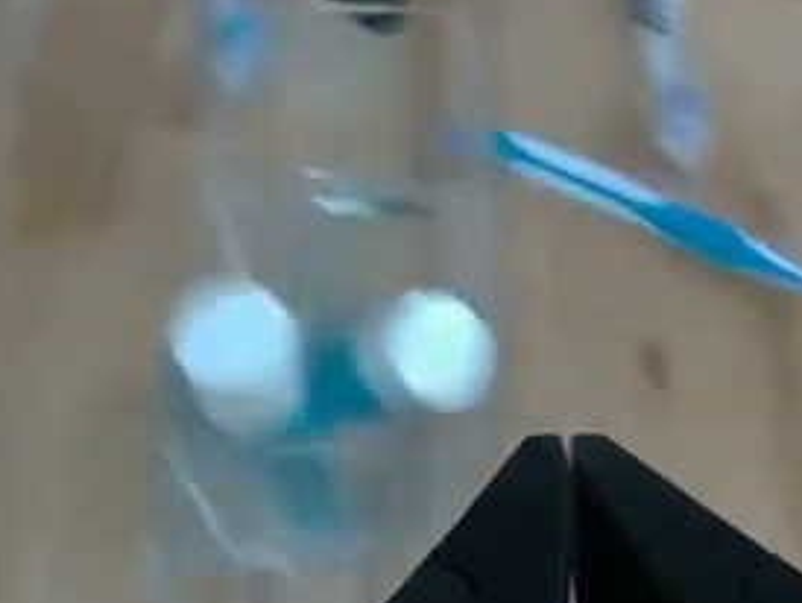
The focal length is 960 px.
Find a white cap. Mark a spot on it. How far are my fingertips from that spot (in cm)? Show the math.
Where the fingertips would meet: pixel (585, 484), depth: about 10.9 cm
White cap: pixel (235, 335), depth: about 18.0 cm
Forward = object depth - fingertip depth = 18.0 - 10.9 = 7.1 cm
Right of the fingertips: about -5.9 cm
Down from the fingertips: about -1.6 cm
Distance = sqrt(forward^2 + right^2 + down^2) = sqrt(7.1^2 + (-5.9)^2 + (-1.6)^2) = 9.4 cm
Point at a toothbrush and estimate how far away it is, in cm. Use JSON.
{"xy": [604, 188], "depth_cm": 31.6}
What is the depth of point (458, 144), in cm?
33.0
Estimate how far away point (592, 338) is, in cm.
29.5
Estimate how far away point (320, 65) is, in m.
0.34
